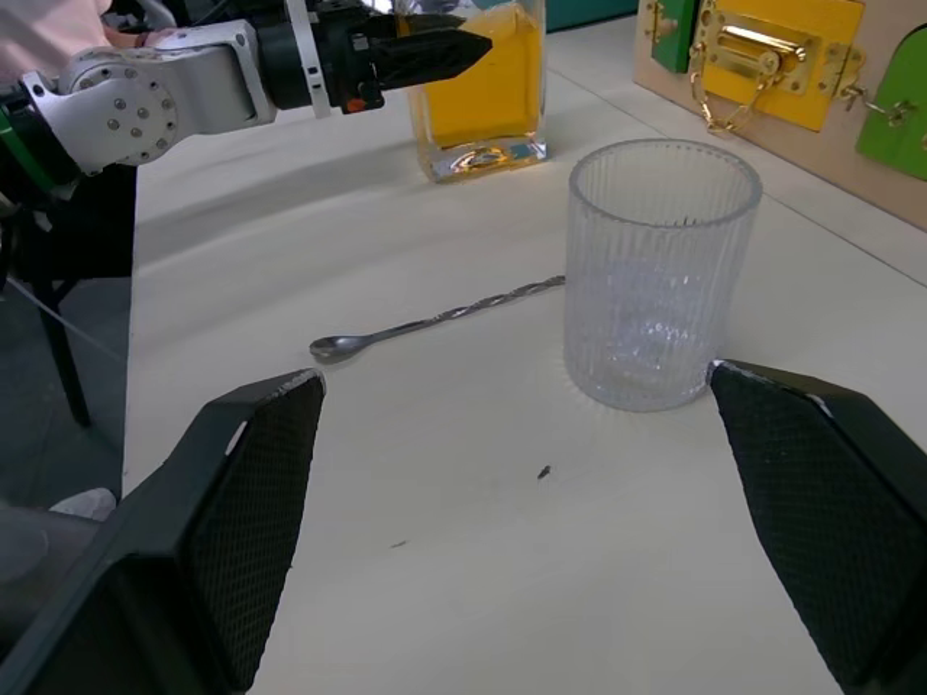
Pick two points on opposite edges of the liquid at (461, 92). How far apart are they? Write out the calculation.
True size ≈ 8.8 cm
Edge pixels: (412, 101), (540, 80)
Apparent size = √((540 − 412)² + (101 − 80)²) = 130 px
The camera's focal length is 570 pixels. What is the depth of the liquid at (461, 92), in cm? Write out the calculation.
Distance = focal length × true size ÷ apparent size = 570 × 8.8 ÷ 130 = 38.6 cm
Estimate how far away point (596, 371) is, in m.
0.247
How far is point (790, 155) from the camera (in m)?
0.382
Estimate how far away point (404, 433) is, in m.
0.246
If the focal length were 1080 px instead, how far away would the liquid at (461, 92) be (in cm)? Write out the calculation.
Distance = focal length × true size ÷ apparent size = 1080 × 8.8 ÷ 130 = 73.1 cm
